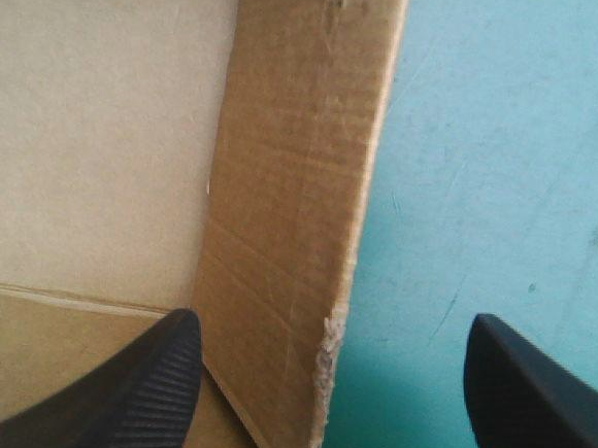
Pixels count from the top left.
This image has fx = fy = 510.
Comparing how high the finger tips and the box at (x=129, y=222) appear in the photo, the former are lower.
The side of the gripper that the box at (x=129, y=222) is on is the left.
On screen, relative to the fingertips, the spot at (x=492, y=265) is higher.
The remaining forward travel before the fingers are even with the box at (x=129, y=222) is 3.9 inches.
